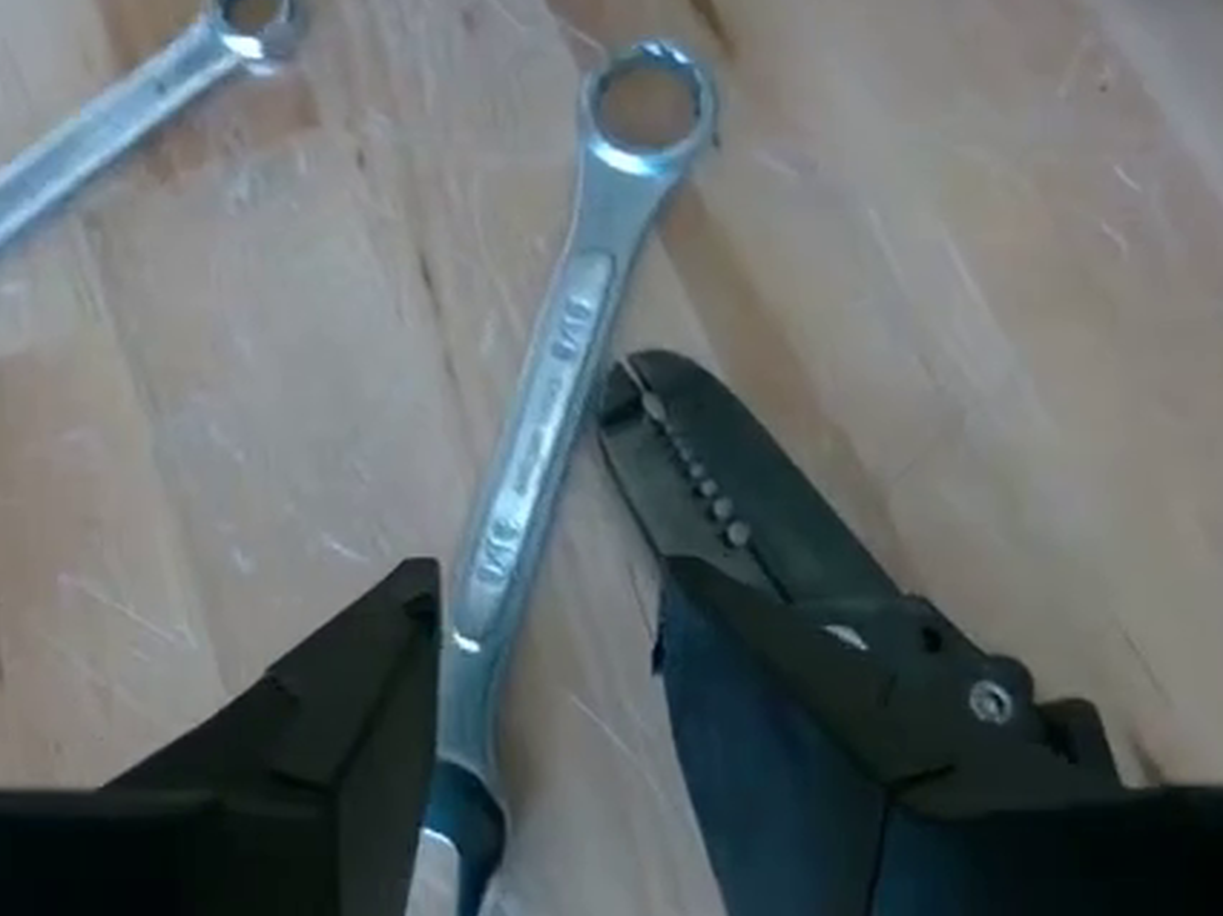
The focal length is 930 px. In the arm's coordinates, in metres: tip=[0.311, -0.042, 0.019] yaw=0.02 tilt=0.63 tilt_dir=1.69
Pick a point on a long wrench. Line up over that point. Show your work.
Long wrench: pixel (555, 403)
Going straight down, the gripper lands at: (559, 621)
Gap right in the image ≈ 0.000 m
Gap up in the image ≈ 0.032 m
Image right, in the arm's axes = (cos(yaw), sin(yaw)) = (cos(0.02), sin(0.02)) = (1.000, 0.020)
Image up, in the arm's axes = (-sin(yaw), cos(yaw)) = (-0.020, 1.000)
Move = gap right · image right + gap up · image up = 0.000 · (1.000, 0.020) + 0.032 · (-0.020, 1.000) = (-0.001, 0.032) m
Target = tip + move = (0.311, -0.042) + (-0.001, 0.032) = (0.310, -0.010) m
Distance to move = √((-0.001)² + 0.032²) = 0.032 m
Already lined up (within 0.02 m)? 0.032 ≥ 0.02, so no
